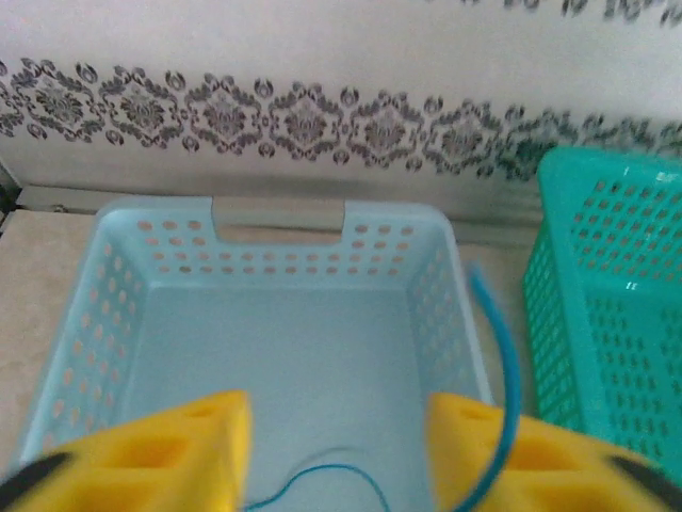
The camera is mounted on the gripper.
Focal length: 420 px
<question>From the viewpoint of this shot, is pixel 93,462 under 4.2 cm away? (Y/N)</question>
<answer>N.</answer>
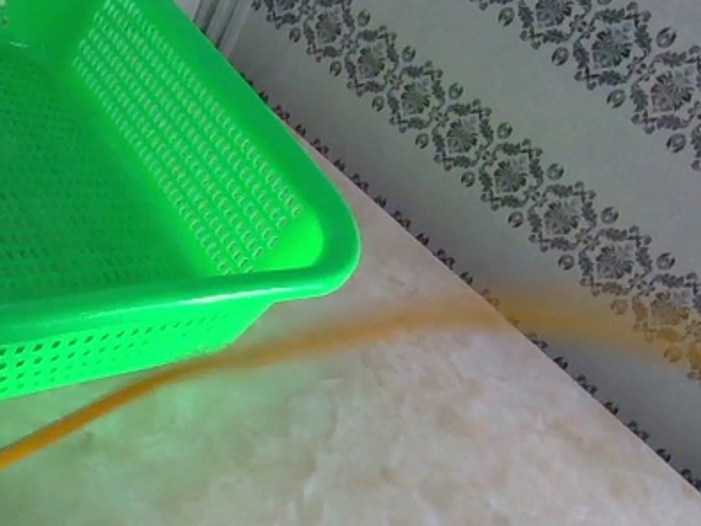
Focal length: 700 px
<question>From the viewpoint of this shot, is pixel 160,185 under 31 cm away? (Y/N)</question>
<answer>N.</answer>
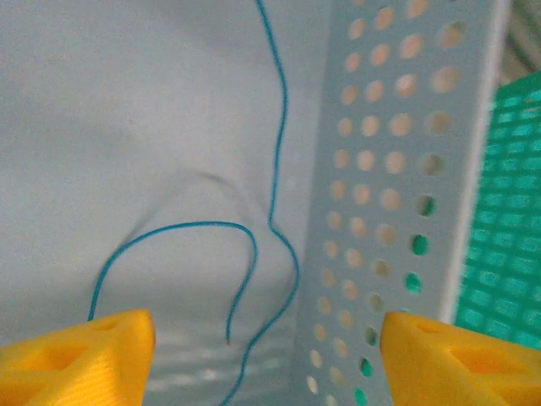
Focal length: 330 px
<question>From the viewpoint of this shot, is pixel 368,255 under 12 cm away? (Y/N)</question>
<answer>N.</answer>
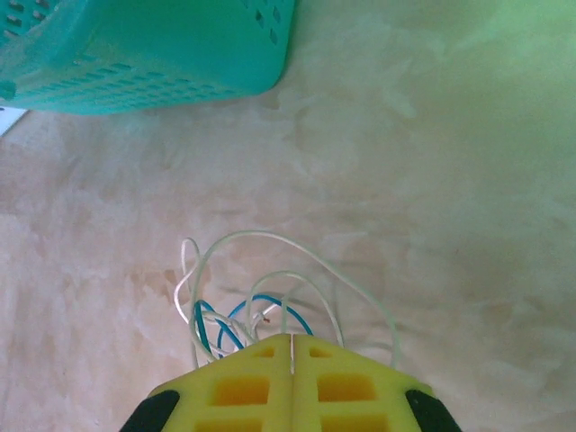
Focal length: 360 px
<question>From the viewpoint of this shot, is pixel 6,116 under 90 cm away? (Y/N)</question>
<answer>Y.</answer>
